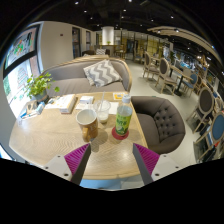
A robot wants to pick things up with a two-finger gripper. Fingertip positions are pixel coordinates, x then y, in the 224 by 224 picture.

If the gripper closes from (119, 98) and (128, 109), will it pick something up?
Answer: Yes

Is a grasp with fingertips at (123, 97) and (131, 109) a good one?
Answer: Yes

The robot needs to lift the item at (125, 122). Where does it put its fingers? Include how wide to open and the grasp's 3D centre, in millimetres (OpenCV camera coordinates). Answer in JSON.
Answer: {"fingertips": [[115, 105], [135, 103]], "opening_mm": 78, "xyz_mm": [47, -25, 307]}

